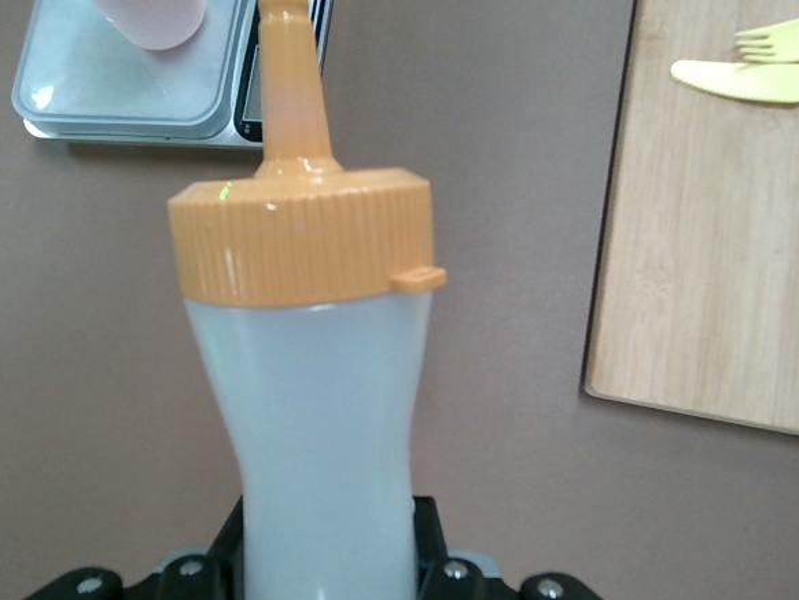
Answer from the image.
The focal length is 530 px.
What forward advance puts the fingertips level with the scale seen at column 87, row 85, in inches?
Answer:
7.8in
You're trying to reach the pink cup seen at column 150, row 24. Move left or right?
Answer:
left
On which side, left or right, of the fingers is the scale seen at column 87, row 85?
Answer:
left
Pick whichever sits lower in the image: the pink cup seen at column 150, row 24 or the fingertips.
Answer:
the fingertips
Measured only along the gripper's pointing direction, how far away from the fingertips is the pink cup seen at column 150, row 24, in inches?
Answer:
6.8in
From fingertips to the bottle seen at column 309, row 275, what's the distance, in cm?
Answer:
9.7cm
